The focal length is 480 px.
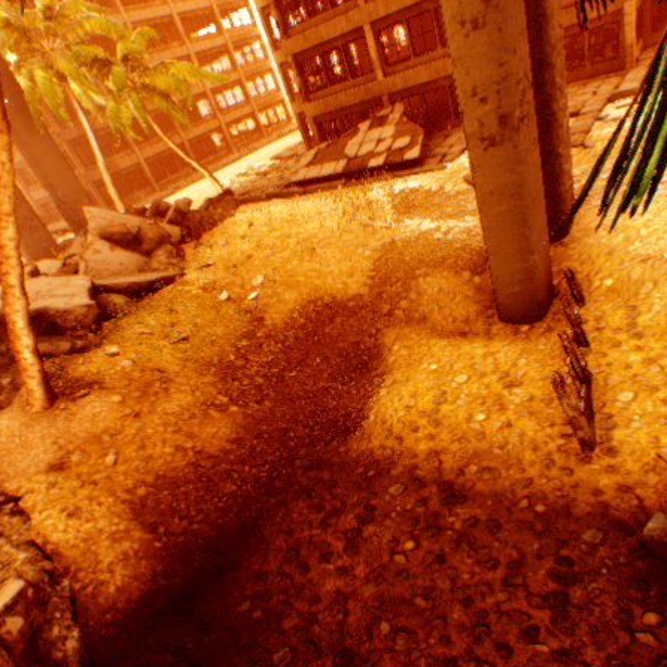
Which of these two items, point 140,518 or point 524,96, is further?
point 524,96

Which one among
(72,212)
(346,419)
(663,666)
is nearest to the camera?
(663,666)

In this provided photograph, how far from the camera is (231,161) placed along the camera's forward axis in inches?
1677

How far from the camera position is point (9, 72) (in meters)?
24.3

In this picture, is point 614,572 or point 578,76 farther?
point 578,76

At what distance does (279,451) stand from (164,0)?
154ft

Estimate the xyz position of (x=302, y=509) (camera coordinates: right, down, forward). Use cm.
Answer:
(-55, 333, 876)

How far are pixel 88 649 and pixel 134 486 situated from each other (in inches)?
115

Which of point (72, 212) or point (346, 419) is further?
point (72, 212)

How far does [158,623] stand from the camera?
7.02 metres

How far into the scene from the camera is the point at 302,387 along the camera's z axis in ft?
39.0

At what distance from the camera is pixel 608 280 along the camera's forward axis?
37.5 feet

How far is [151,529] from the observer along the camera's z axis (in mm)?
8254

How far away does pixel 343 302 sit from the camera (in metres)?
13.7

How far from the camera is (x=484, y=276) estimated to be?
1332cm

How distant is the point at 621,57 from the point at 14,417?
27.9 m

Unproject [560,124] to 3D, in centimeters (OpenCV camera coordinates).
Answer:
(562, -510, 1184)

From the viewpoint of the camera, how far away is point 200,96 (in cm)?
4626

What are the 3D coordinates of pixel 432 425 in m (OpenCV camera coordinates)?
(2.11, 1.96, 9.84)

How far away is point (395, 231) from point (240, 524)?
35.3 feet

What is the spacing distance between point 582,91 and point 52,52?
2429 centimetres

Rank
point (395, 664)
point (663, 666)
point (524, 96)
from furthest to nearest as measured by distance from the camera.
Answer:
point (524, 96)
point (395, 664)
point (663, 666)

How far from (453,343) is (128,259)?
10876 mm
